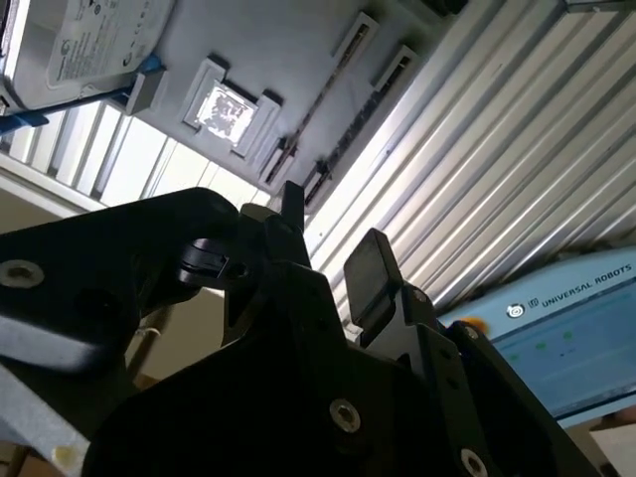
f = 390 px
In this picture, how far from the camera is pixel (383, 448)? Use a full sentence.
The estimated depth of pixel (383, 448) from the camera is 64 millimetres.
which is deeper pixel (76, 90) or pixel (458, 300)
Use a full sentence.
Of pixel (76, 90) and pixel (458, 300), the one farther from the camera is pixel (458, 300).
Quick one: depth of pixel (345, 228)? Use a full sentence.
The estimated depth of pixel (345, 228) from the camera is 370 millimetres.
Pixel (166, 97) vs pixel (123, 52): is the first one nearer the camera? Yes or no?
no
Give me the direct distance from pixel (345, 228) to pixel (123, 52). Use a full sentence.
Pixel (123, 52) lies at a distance from pixel (345, 228) of about 222 millimetres.
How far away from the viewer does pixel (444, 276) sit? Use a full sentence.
The camera is separated from pixel (444, 276) by 394 millimetres.
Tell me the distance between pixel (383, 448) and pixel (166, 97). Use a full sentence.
The actual distance between pixel (383, 448) and pixel (166, 97) is close to 311 millimetres.
